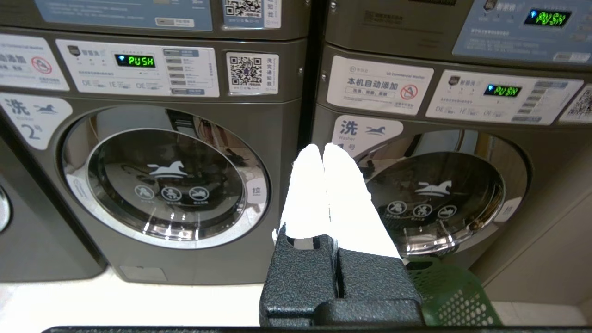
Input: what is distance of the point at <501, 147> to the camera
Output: 0.669 metres.
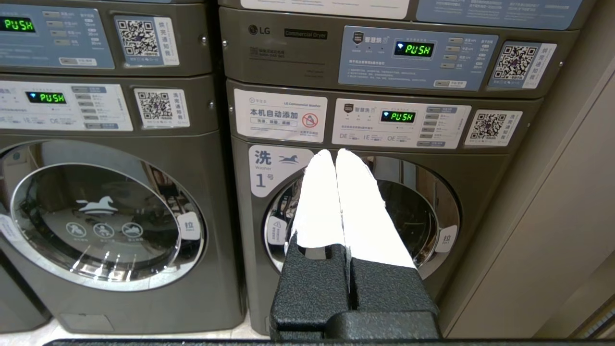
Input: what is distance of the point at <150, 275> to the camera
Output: 0.931 metres.
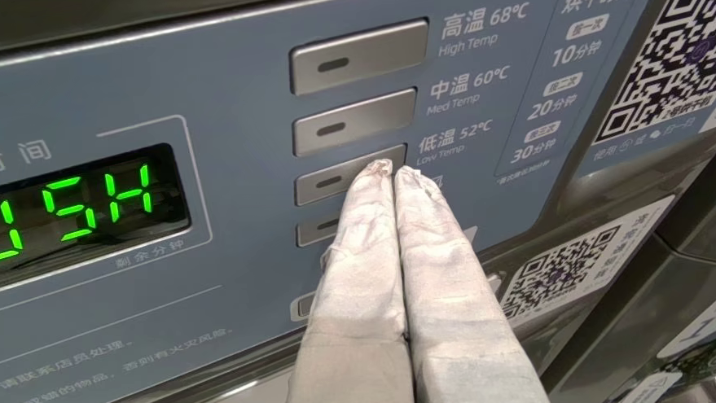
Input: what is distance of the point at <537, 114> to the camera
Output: 0.134 metres.
